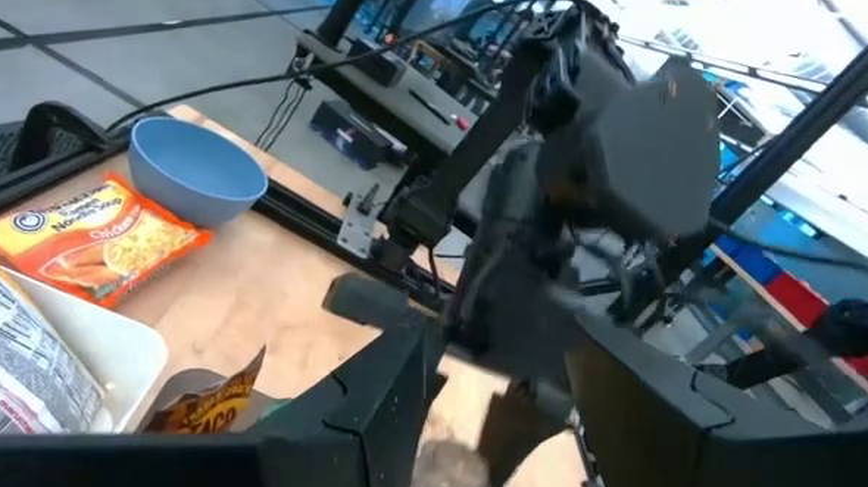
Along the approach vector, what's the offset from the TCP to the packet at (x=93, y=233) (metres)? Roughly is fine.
Roughly 0.30 metres.

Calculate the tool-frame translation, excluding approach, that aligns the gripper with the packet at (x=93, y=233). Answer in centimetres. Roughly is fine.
Go 32 centimetres to the left and 8 centimetres down.

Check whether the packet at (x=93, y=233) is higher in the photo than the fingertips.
Yes.

